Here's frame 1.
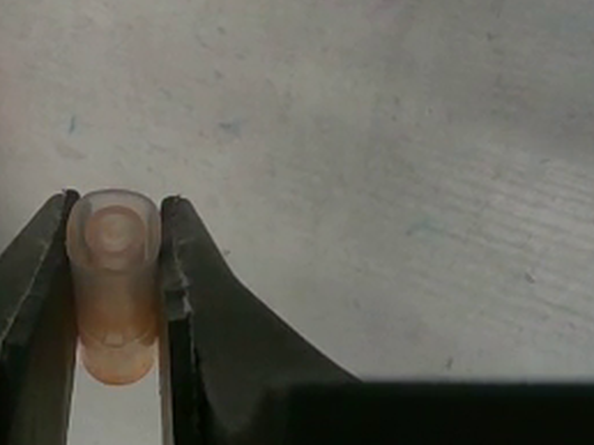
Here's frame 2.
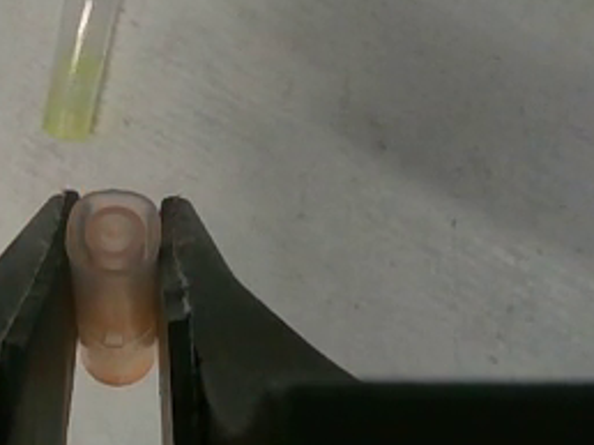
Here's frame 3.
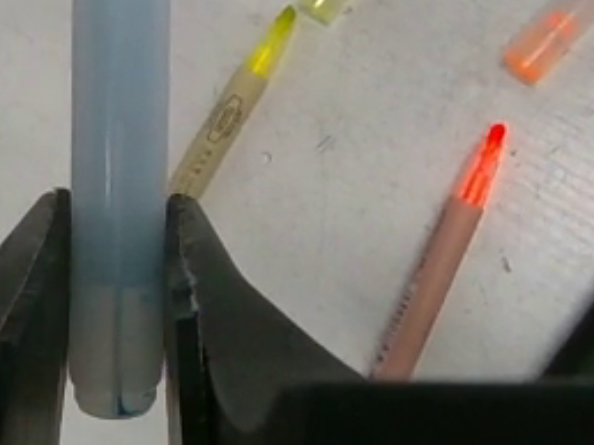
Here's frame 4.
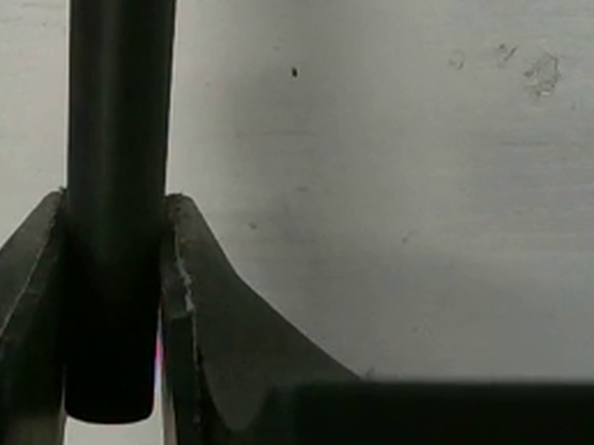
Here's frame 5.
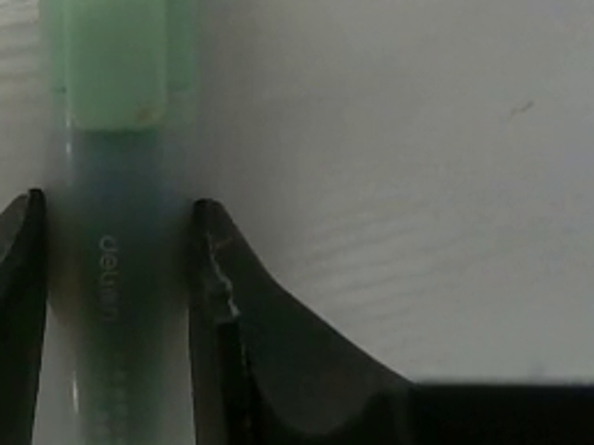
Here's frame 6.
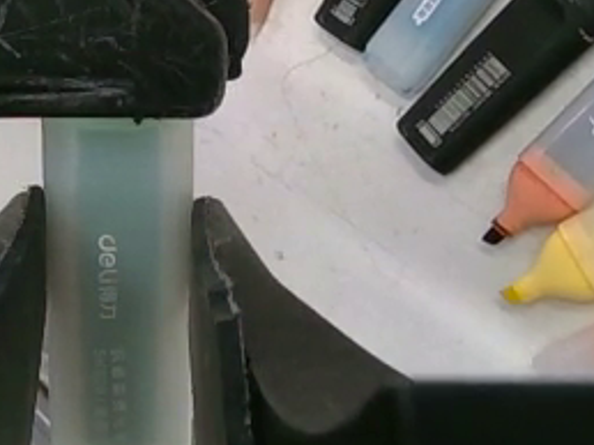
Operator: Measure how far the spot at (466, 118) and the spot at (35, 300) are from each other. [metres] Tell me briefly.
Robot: Best guess: 0.192 m.
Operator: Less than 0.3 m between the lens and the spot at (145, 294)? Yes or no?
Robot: Yes
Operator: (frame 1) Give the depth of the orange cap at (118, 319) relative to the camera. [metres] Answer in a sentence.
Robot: Its depth is about 0.125 m.
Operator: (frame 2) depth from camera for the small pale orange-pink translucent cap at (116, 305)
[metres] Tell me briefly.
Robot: Around 0.129 m.
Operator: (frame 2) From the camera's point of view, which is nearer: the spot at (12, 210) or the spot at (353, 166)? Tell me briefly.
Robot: Closer: the spot at (353, 166)
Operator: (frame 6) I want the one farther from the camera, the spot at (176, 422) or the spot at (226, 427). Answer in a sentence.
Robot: That's the spot at (176, 422).
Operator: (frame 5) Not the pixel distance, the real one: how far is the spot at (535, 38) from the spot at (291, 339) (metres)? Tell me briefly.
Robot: Close to 0.084 m.
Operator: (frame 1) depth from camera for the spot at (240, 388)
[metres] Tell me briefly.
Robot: About 0.078 m from the camera.
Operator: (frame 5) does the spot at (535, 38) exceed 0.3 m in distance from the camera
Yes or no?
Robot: No
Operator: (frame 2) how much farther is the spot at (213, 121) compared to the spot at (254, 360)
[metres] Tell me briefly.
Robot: 0.127 m behind.
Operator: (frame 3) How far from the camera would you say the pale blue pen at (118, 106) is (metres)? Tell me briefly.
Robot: Close to 0.125 m.
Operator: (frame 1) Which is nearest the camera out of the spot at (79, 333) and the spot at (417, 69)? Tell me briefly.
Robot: The spot at (79, 333).
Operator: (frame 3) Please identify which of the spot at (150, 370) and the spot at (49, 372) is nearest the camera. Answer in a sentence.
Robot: The spot at (49, 372) is closer to the camera.
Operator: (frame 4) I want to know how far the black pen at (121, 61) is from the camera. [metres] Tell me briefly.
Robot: Around 0.114 m.
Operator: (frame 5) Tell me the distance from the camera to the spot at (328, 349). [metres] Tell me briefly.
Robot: Maybe 0.090 m.
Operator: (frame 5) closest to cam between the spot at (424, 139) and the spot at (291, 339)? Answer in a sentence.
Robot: The spot at (291, 339) is in front.
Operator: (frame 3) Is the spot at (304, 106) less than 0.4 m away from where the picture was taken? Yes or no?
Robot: Yes
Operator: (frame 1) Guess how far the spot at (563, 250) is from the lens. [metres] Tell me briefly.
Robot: Depth: 0.239 m.
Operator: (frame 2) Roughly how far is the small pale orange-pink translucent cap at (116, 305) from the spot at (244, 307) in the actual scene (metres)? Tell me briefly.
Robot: About 0.035 m apart.
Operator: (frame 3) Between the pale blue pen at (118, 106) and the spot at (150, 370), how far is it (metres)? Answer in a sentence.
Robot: They're about 0.038 m apart.
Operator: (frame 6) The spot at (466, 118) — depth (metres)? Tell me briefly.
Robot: Approximately 0.286 m.
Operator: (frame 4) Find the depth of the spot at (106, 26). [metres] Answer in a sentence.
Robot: The camera is 0.113 m from the spot at (106, 26).
